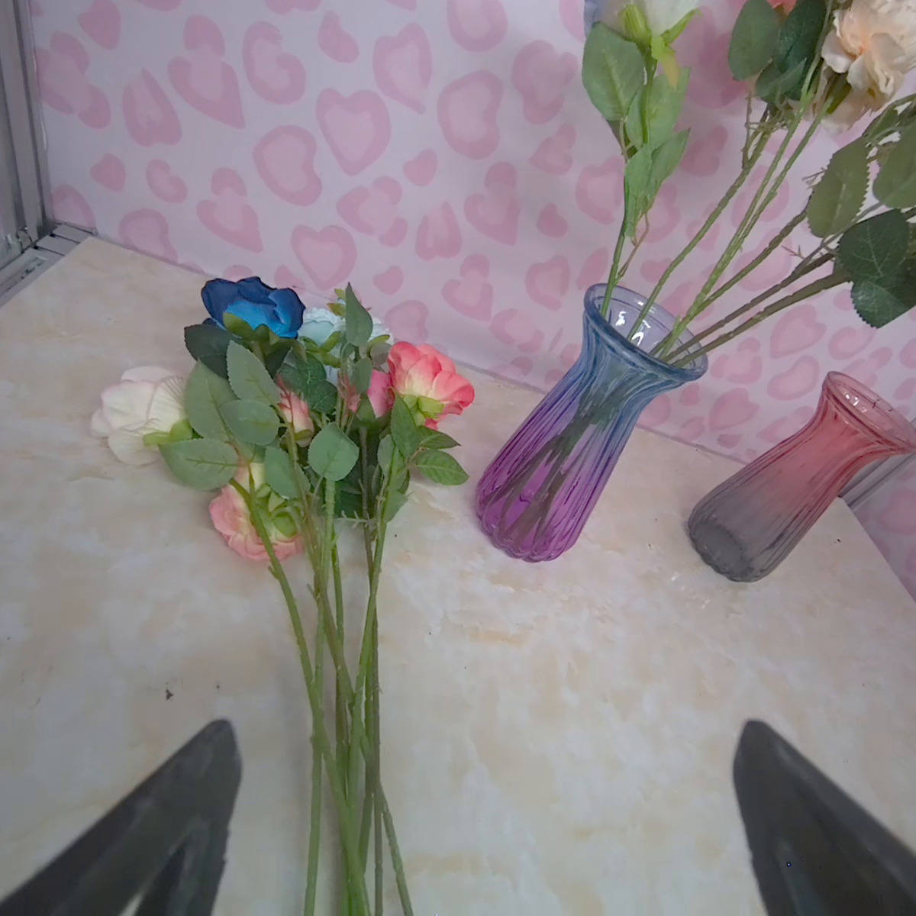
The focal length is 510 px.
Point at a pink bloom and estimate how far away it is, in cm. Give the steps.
Position in the image: (437, 392)
Edges: (391, 350), (460, 412)
Size in the image = sqrt((460 - 391)^2 + (412 - 350)^2) = 93 px
Physical size: about 8.3 cm
Distance = focal length * physical size / size in the image = 510 * 8.3 / 93 = 45.5 cm
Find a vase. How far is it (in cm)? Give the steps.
Position in the image: (543, 482)
Edges: (517, 557), (659, 306)
Size in the image = sqrt((659 - 517)^2 + (557 - 306)^2) = 288 px
Physical size: about 23.2 cm
Distance = focal length * physical size / size in the image = 510 * 23.2 / 288 = 41.1 cm
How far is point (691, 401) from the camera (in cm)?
76.0
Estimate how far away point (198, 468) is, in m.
0.35
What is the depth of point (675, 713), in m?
0.43
